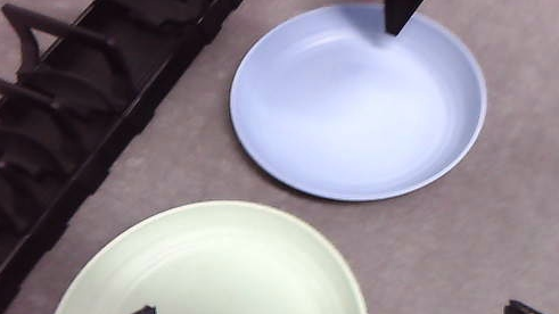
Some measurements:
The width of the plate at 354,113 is 20.4 centimetres.
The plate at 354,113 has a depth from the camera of 42.9 centimetres.
